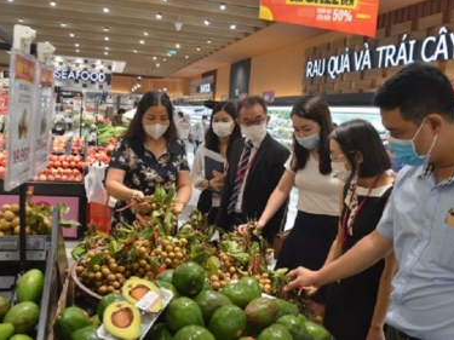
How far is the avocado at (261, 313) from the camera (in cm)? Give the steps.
Edge pixels: (244, 311), (279, 311)
True span ≈ 9.5 cm
Apparent span = 279 - 244 = 35 px
Focal length ≈ 440 px
Depth = focal length · true span / apparent span = 440 · 9.5 / 35 = 119.4 cm
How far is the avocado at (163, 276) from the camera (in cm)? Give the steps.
Edge pixels: (155, 278), (172, 278)
True span ≈ 5.1 cm
Apparent span = 172 - 155 = 17 px
Depth = focal length · true span / apparent span = 440 · 5.1 / 17 = 132.0 cm
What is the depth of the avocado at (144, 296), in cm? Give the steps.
Edge pixels: (124, 282), (162, 307)
True span ≈ 11.4 cm
Apparent span = √((162 - 124)² + (307 - 282)²) = 45 px
Depth = focal length · true span / apparent span = 440 · 11.4 / 45 = 111.5 cm
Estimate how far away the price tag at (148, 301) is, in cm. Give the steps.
Edge pixels: (135, 304), (161, 304)
True span ≈ 6.5 cm
Apparent span = 161 - 135 = 26 px
Depth = focal length · true span / apparent span = 440 · 6.5 / 26 = 110.0 cm
